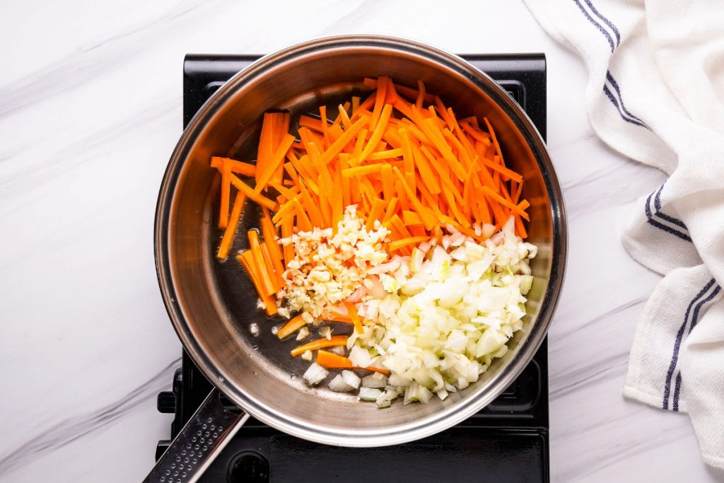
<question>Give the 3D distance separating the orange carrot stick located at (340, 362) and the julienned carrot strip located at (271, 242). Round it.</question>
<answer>The distance is about 10 cm.</answer>
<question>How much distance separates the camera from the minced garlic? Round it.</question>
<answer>Somewhere near 53 cm.</answer>
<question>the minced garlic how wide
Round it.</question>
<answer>Around 5 cm, I'd say.</answer>
